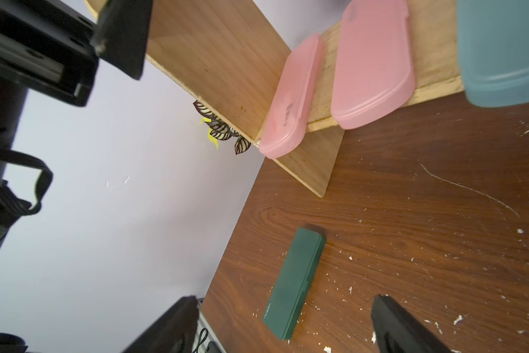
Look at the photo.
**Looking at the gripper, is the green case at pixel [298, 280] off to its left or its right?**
right

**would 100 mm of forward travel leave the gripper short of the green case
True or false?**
true

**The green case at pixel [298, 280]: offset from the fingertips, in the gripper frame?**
right: 40 mm; down: 247 mm; forward: 234 mm

